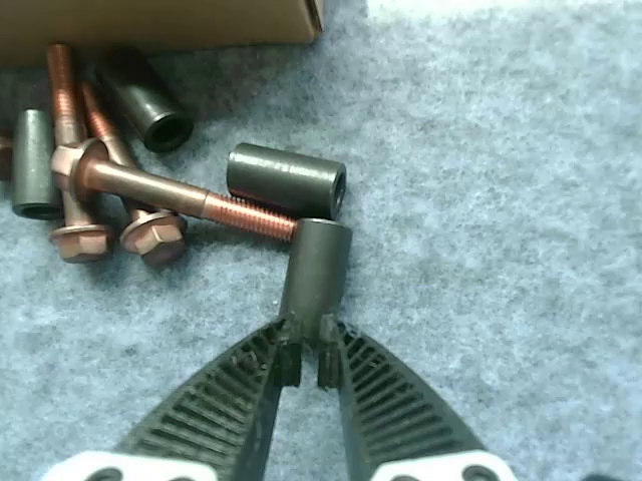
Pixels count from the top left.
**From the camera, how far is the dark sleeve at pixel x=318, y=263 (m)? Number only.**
0.130

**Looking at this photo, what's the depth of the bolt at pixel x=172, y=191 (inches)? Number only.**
5.4

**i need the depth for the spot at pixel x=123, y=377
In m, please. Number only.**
0.147

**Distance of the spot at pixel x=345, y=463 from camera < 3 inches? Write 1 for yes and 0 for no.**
0

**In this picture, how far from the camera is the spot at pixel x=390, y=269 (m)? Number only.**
0.141

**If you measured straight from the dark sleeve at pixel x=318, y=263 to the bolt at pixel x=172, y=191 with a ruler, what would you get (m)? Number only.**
0.050

